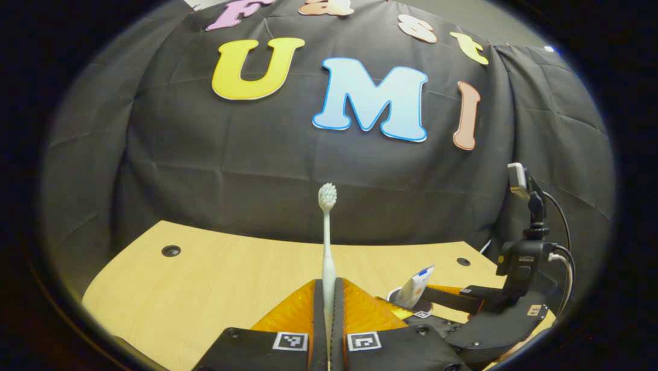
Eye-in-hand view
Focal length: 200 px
<question>Quick one: depth of point <365, 139>? Answer in cm.</question>
<answer>It's 62.8 cm away.</answer>
<question>I need the actual distance from point <365, 139> to point <211, 188>, not the on-screen one. Answer in cm.</question>
<answer>It's about 56.9 cm.</answer>
<question>the camera and point <211, 188> less than 100 cm apart?</question>
<answer>Yes.</answer>
<question>Is it point <310, 151> or point <312, 259> that's farther from the camera?</question>
<answer>The farther one is point <310, 151>.</answer>
<question>Report the depth value at point <193, 177>. Answer in cm.</question>
<answer>Looks like 57.6 cm.</answer>
<question>Tell me how far into the scene point <357, 59> sits, measured from the camera. Answer in cm.</question>
<answer>The depth is 56.2 cm.</answer>
<question>What distance is point <333, 72> from the camera at? Answer in cm.</question>
<answer>About 57.5 cm.</answer>
